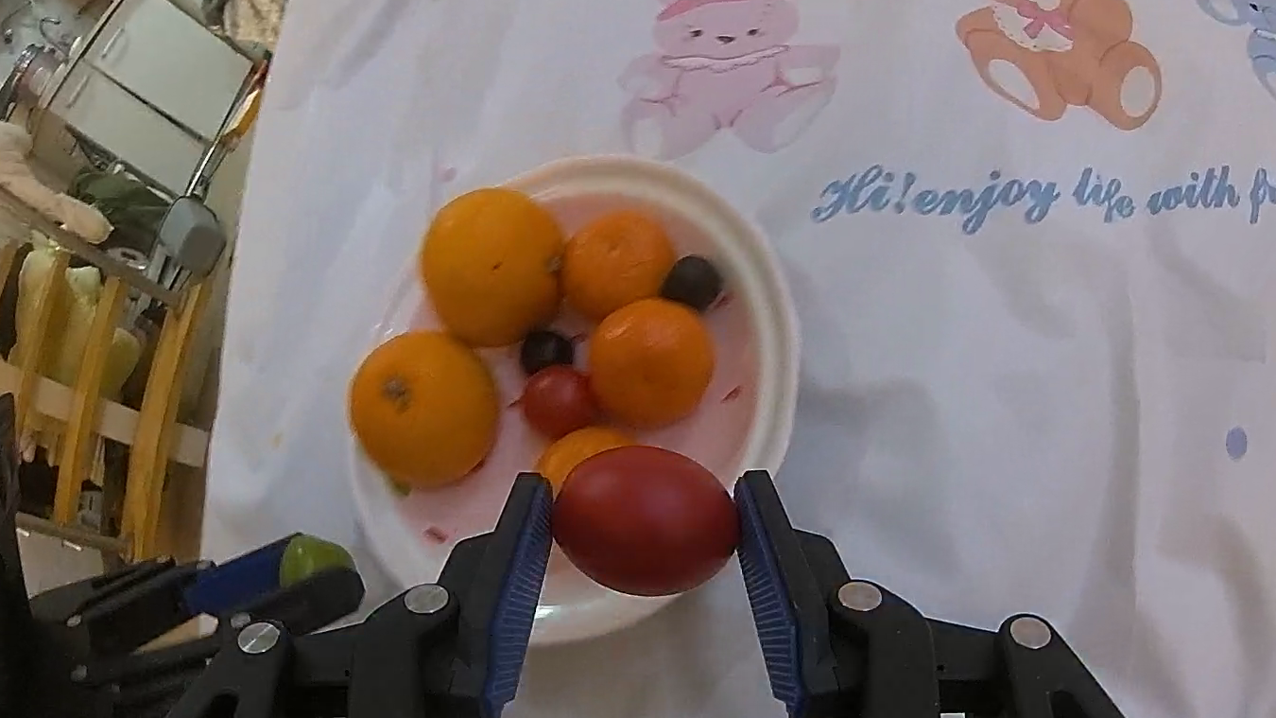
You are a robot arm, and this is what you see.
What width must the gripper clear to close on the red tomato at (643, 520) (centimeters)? 3.8
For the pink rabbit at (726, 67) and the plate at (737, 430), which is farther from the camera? pink rabbit
